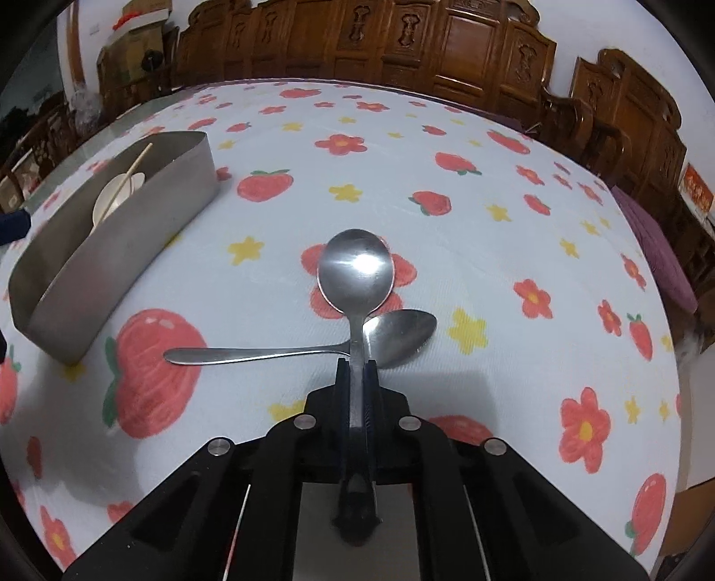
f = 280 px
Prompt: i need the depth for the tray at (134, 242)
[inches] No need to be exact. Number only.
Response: 5

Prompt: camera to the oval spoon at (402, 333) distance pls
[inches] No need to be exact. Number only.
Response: 5

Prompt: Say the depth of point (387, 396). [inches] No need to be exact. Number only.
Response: 4

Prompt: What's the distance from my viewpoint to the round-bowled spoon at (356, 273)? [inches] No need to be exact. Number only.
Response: 6

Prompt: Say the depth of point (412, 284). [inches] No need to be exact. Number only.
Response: 6

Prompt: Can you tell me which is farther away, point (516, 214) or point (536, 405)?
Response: point (516, 214)

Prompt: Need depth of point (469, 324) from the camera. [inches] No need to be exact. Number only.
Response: 6

